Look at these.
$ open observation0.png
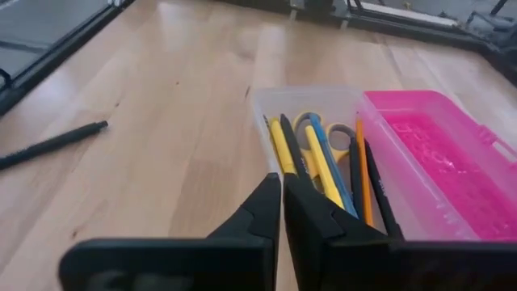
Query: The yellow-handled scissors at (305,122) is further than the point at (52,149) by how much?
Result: I'd say 6.9 centimeters.
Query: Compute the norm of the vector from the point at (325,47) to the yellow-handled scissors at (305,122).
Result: Around 23.1 centimeters, point to point.
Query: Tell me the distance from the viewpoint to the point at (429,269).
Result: Looks like 3.5 centimeters.
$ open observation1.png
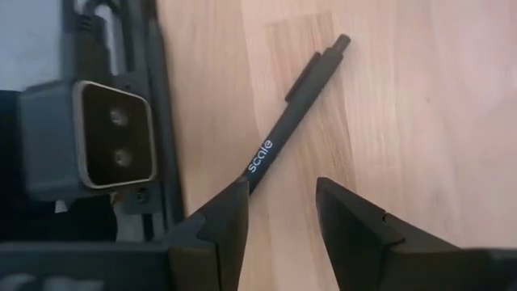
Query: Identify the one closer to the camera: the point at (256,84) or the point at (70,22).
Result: The point at (70,22) is closest.
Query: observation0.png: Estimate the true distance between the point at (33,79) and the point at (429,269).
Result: Best guess: 38.3 centimeters.
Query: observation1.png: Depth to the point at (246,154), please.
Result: 14.1 centimeters, roughly.
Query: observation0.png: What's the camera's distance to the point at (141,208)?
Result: Maybe 20.9 centimeters.
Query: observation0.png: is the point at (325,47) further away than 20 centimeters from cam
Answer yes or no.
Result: Yes.
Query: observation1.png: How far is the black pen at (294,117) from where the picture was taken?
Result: Close to 13.3 centimeters.
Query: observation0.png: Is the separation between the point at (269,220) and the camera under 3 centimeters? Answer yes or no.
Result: No.
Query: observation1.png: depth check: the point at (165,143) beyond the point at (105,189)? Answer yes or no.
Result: Yes.
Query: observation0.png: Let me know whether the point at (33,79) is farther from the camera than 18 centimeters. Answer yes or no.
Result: Yes.
